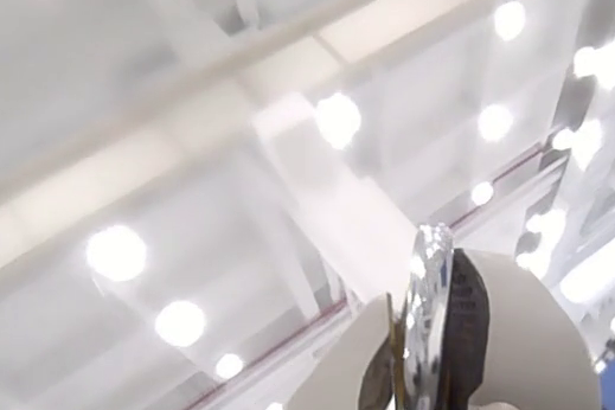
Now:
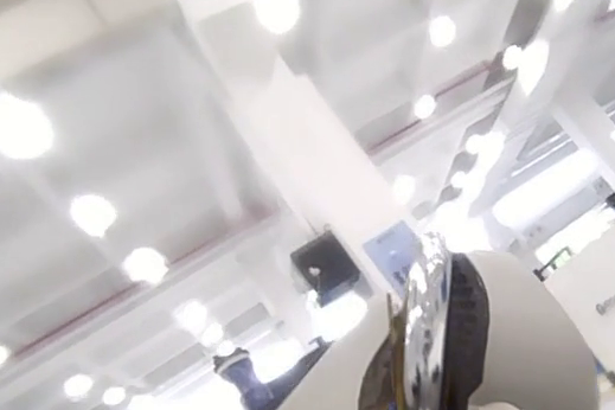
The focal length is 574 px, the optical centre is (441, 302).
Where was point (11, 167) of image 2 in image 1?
[109, 288]
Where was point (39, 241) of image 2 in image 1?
[133, 352]
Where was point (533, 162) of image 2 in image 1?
[597, 235]
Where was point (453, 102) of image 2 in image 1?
[510, 185]
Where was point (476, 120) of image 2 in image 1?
[536, 200]
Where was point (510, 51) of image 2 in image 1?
[561, 133]
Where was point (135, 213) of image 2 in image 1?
[221, 321]
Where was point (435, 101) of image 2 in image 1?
[492, 187]
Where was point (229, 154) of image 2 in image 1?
[302, 257]
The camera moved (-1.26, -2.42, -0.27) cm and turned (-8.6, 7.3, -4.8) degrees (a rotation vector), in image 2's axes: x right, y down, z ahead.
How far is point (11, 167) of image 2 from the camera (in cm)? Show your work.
Match in image 1: (109, 288)
Lens distortion: too large to triangulate
Estimated depth ≈ 299.4 cm
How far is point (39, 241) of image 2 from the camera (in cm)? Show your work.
Match in image 1: (133, 352)
Lens distortion: too large to triangulate
Estimated depth ≈ 360.3 cm
